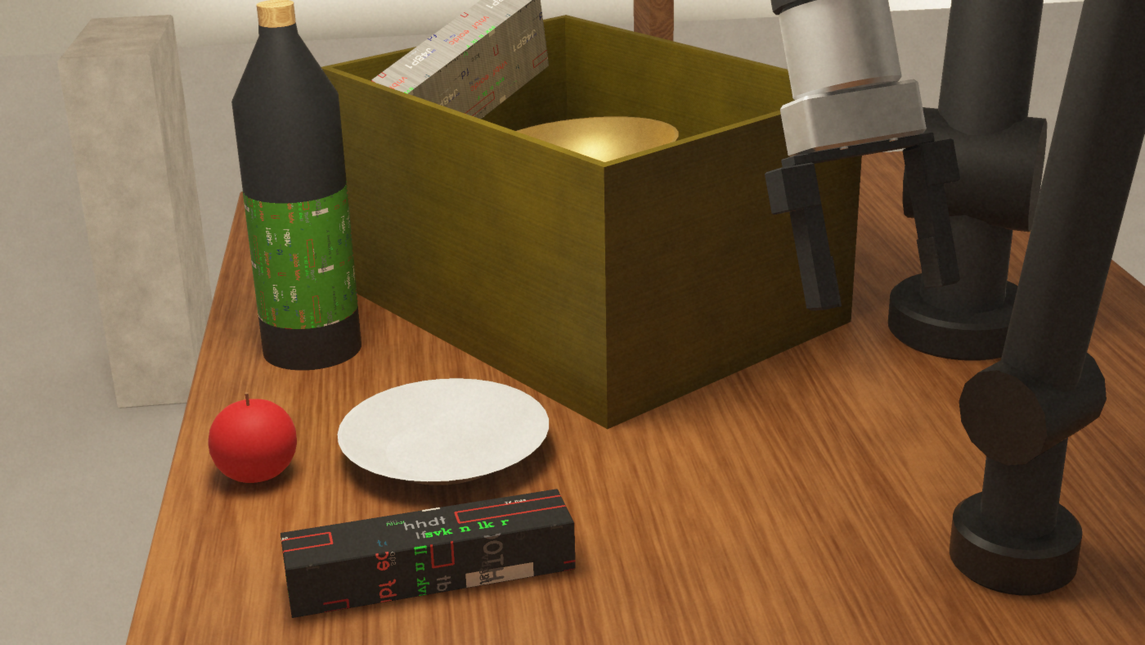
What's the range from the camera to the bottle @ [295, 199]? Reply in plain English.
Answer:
Somewhere near 46.9 in.
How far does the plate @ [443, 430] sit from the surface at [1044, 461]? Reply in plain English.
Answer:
roughly 18.3 in
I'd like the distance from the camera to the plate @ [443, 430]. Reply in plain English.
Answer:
It's about 45.1 in away.
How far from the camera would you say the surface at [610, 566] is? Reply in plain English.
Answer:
38.5 in or so.
